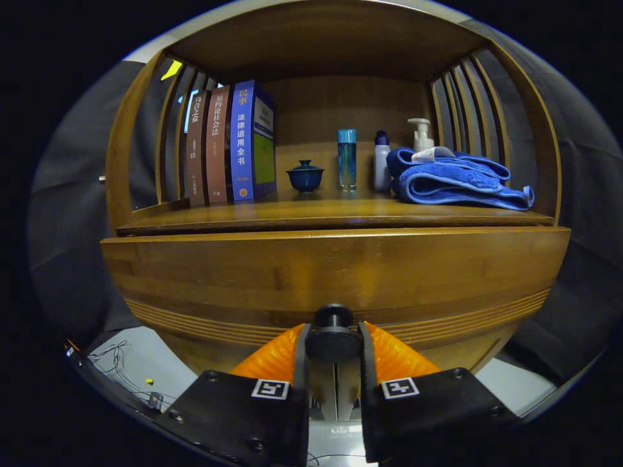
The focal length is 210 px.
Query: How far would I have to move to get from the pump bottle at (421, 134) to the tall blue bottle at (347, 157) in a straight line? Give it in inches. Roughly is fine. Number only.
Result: 7
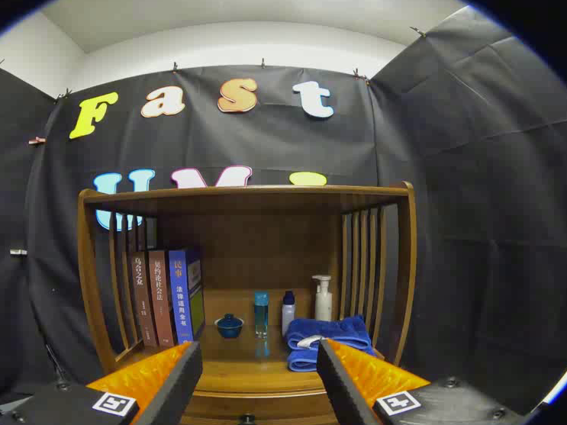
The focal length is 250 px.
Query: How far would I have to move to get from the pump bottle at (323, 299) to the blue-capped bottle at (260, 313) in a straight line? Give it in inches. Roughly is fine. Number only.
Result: 7
